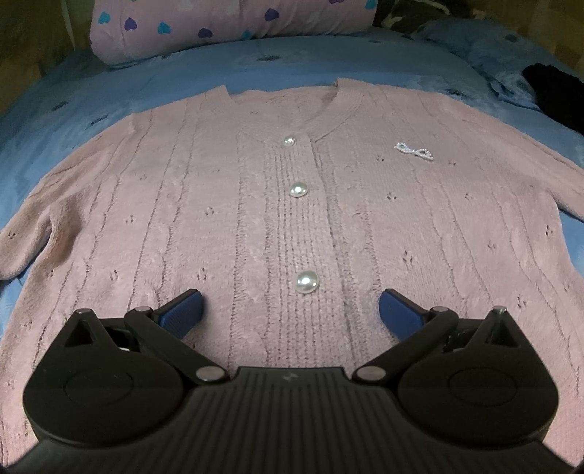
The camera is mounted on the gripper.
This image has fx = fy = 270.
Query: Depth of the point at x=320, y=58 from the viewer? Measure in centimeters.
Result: roughly 47.3 centimeters
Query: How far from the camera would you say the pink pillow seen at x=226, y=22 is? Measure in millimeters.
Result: roughly 557 millimeters
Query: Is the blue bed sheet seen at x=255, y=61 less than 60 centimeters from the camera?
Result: yes
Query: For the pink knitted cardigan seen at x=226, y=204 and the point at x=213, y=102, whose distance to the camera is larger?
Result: the point at x=213, y=102
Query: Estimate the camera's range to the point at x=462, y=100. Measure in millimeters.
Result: roughly 324 millimeters
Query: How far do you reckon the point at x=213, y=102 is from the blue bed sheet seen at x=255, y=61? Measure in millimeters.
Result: roughly 261 millimeters
